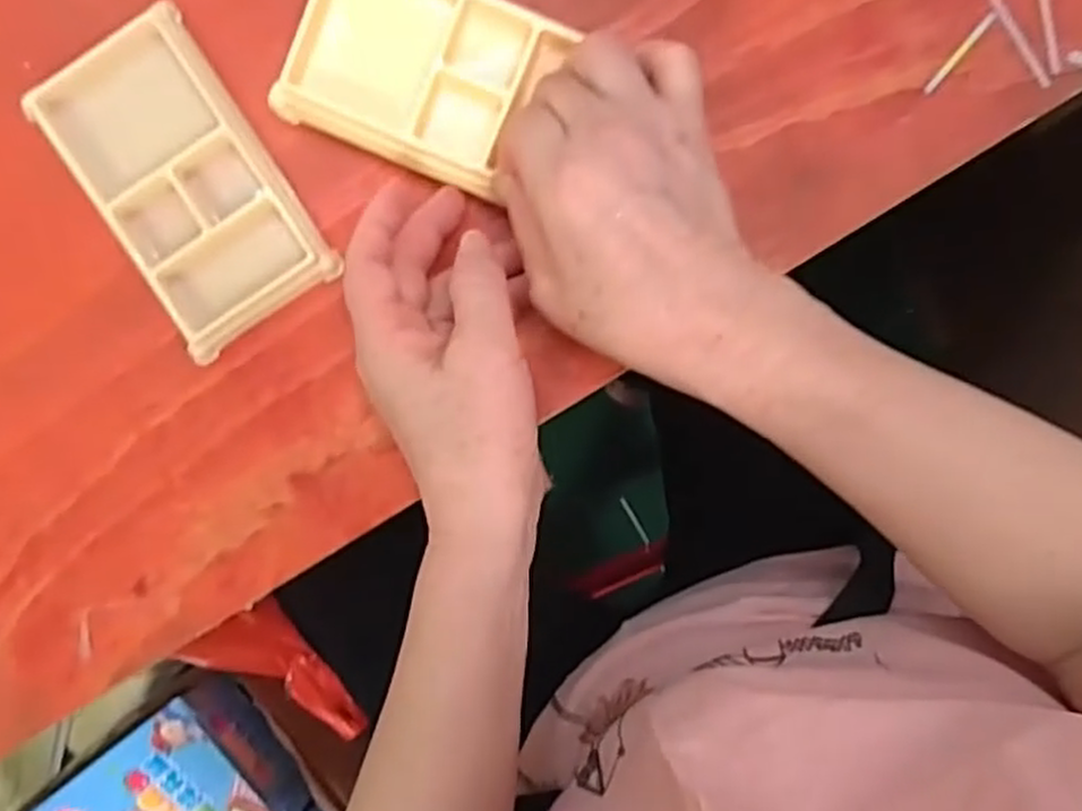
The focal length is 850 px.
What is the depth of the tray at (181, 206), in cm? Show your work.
Edges: (93, 47), (274, 312)
Physical size ~ 14.3 cm
Size in pixels = sqrt((274 - 93)**2 + (312 - 47)**2) = 321 px
Distance = focal length * physical size / size in pixels = 850 * 14.3 / 321 = 37.9 cm
